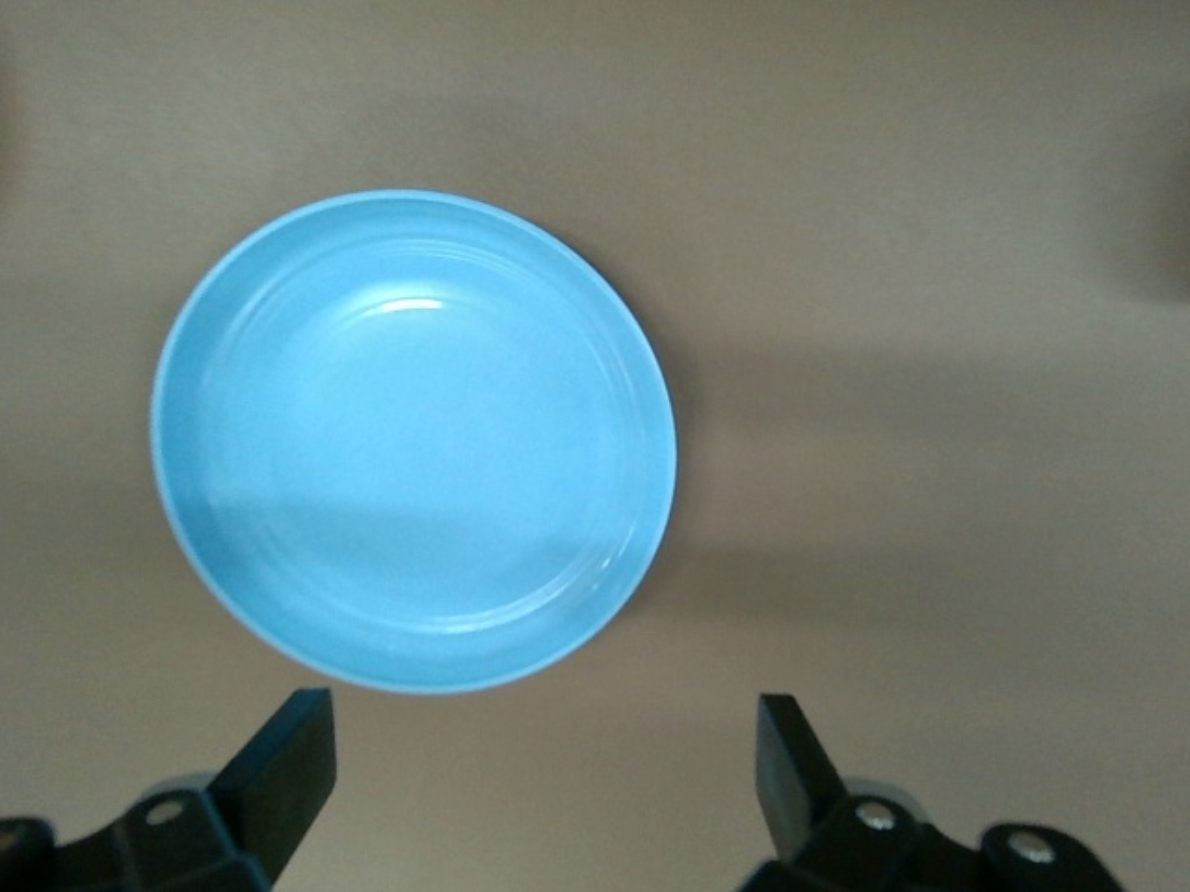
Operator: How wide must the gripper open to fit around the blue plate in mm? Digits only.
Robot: 199
